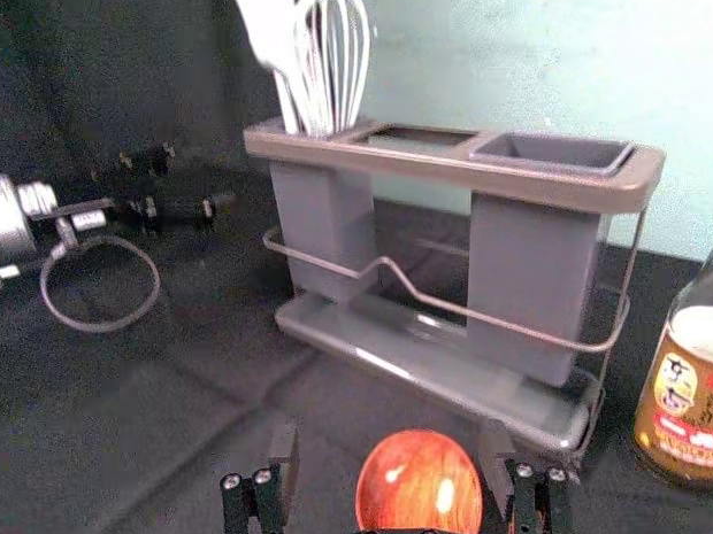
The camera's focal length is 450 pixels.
The range from the camera to pixel (44, 385) is 13.7in.
The real-world distance between pixel (44, 385) and pixel (122, 46) is approximately 23.2in.
In this image, the depth of pixel (618, 285) is roughly 15.3in.
Comparing pixel (235, 76) and pixel (56, 54), the smaller distance from the camera belongs to pixel (56, 54).
The distance from the camera to pixel (107, 148) is 29.7in.
